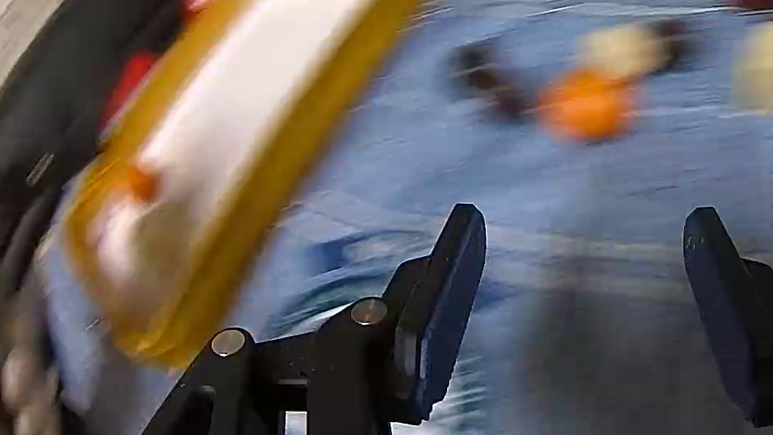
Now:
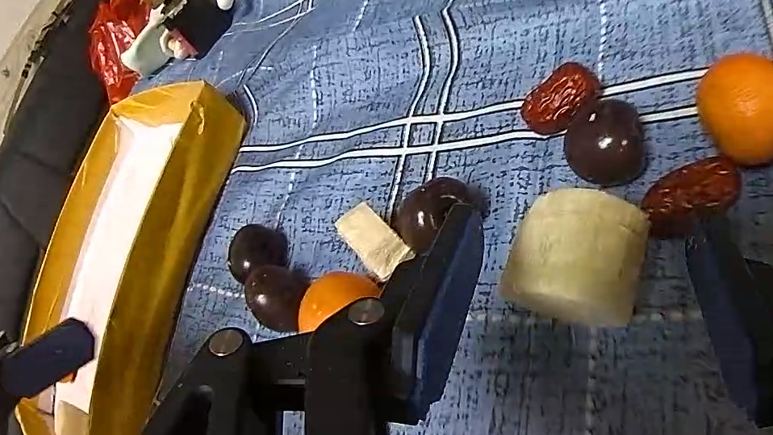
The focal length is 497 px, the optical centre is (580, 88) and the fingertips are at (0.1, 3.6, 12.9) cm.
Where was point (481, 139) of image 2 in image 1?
[693, 8]
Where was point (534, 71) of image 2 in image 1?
out of view
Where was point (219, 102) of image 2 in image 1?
out of view
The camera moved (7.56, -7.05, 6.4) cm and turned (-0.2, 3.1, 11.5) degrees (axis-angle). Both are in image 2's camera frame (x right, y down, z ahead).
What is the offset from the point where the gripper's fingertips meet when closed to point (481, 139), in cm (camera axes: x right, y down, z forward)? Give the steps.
Match in image 1: (693, 8)
Lens distortion: small
Without the rotation = (693, 8) rotated by (0.2, -3.1, -11.5) degrees = (647, -11)
Shift in x = 647 - 481 = 166 px
Pixels from centre = 647 - 580 = 67 px
Depth = (focal length * move right - pixels from centre * move ahead) / shift = (497 * 7.56 - 67 * 6.4) / 166 = (3757.32 - 428.8) / 166 = 3328.52 / 166 = 20.1 cm
Right of the camera = (x - centre x) * depth / focal length = (481 - 580) * 20.1 / 497 = -4.0 cm
Down from the camera = (y - centre y) * depth / focal length = (139 - 88) * 20.1 / 497 = 2.1 cm
Offset = (right, down, depth) - fingertips = (-4.0, 2.1, 20.1) - (0.1, 3.6, 12.9) = (-4.1, -1.5, 7.2) cm
Between the fingers? no
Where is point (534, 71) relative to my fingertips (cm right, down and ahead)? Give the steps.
Match in image 1: out of view, so can't triangulate
Depth by eye ~ 20.4 cm
Right of the camera = (x - centre x) * depth / focal length = (534 - 580) * 20.4 / 497 = -1.9 cm
Down from the camera = (y - centre y) * depth / focal length = (71 - 88) * 20.4 / 497 = -0.7 cm
Offset = (right, down, depth) - fingertips = (-1.9, -0.7, 20.4) - (0.1, 3.6, 12.9) = (-2.0, -4.3, 7.5) cm
Between the fingers? no
